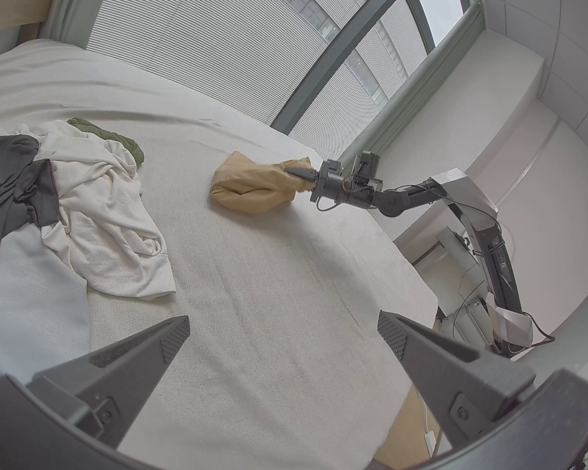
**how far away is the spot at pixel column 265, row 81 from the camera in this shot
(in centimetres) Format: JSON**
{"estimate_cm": 110.2}

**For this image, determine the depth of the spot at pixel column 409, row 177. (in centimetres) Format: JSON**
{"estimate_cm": 179.1}

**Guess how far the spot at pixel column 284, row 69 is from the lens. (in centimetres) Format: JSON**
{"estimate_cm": 108.7}

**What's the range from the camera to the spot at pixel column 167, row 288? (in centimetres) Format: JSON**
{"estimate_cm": 20.7}

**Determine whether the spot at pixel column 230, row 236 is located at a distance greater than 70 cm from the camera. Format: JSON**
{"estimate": false}

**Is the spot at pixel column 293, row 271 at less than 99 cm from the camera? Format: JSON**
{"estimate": true}

